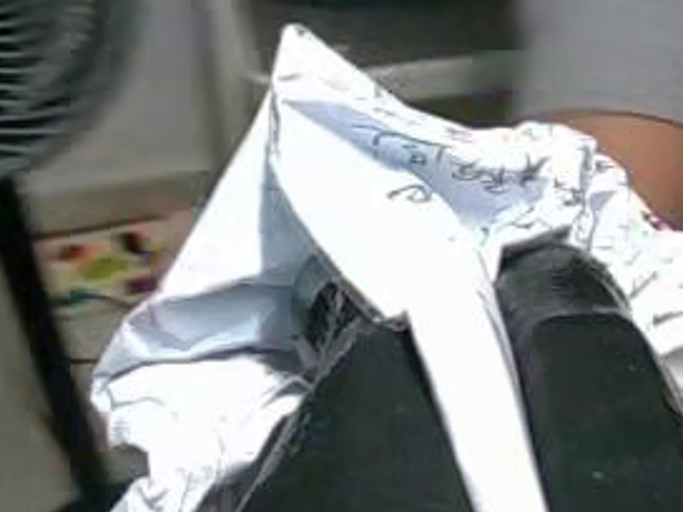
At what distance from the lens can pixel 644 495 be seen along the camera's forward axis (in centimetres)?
6.0

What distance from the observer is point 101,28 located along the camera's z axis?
59.9 centimetres

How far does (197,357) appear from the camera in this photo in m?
0.106

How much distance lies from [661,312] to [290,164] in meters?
0.040

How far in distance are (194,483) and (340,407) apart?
3.2 centimetres

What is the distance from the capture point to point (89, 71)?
60.6cm

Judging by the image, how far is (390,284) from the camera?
0.076 metres

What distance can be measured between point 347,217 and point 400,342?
0.019 m

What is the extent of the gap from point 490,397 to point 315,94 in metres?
0.046

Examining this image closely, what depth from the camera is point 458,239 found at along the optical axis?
83 millimetres

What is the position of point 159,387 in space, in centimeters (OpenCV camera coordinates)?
(-1.8, 1.3, 10.4)

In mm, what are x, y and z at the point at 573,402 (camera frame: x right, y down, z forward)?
(15, 10, 66)

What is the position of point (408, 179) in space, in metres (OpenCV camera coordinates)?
(0.006, -0.007, 0.095)

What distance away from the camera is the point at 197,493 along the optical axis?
0.305 feet

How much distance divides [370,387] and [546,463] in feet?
0.040

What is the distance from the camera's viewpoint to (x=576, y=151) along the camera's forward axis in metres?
0.107

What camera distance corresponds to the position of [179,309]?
0.345 feet
